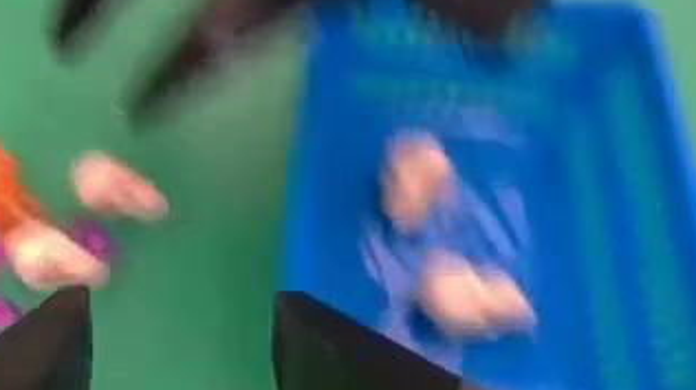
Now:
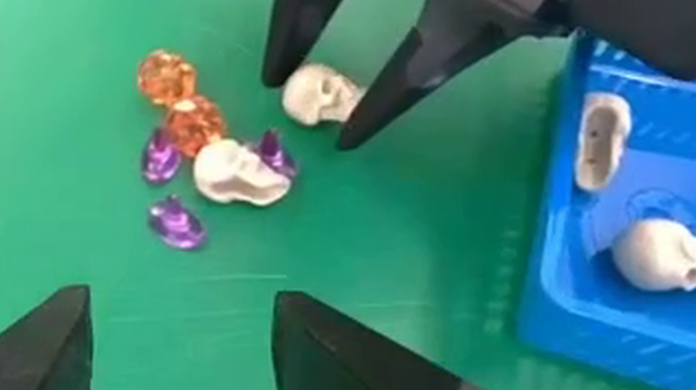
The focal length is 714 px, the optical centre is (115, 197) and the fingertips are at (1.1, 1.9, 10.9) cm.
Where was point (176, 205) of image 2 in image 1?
[1, 298]
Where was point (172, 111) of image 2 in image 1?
out of view
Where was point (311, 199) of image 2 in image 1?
[125, 279]
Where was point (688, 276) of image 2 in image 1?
[487, 321]
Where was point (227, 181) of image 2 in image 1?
[47, 270]
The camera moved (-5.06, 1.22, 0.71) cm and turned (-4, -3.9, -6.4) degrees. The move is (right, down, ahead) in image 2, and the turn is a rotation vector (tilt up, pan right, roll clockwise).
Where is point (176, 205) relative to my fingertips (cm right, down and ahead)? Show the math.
Same point in image 1: (1, 298)
Lens distortion: small
Without the rotation = (1, 298) rotated by (4, 3.9, 6.4) degrees = (43, 237)
Parallax in x = 43 - 176 = -133 px
Pixels from centre = 43 - 115 = -72 px
Depth = (focal length * move right - pixels from centre * move ahead) / parallax = (714 * (-5.06) - (-72) * 0.71) / (-133) = (-3612.84 - (-51.12)) / (-133) = -3561.72 / (-133) = 26.8 cm
Right of the camera = (x - centre x) * depth / focal length = (176 - 115) * 26.8 / 714 = 2.3 cm
Down from the camera = (y - centre y) * depth / focal length = (205 - 197) * 26.8 / 714 = 0.3 cm
Offset = (right, down, depth) - fingertips = (2.3, 0.3, 26.8) - (1.1, 1.9, 10.9) = (1.2, -1.6, 15.9) cm
Is that point where the fingertips would close? no
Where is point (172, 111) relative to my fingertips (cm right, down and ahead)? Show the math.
Same point in image 1: out of view, so can't triangulate
Depth ≈ 28.1 cm
Right of the camera = (x - centre x) * depth / focal length = (172 - 115) * 28.1 / 714 = 2.2 cm
Down from the camera = (y - centre y) * depth / focal length = (111 - 197) * 28.1 / 714 = -3.4 cm
Offset = (right, down, depth) - fingertips = (2.2, -3.4, 28.1) - (1.1, 1.9, 10.9) = (1.1, -5.3, 17.2) cm
Is that point where the fingertips would close? no
